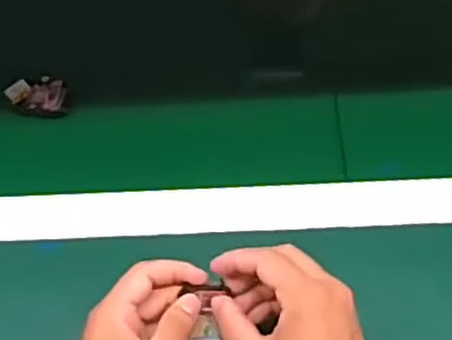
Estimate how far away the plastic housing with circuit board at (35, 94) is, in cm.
63.7
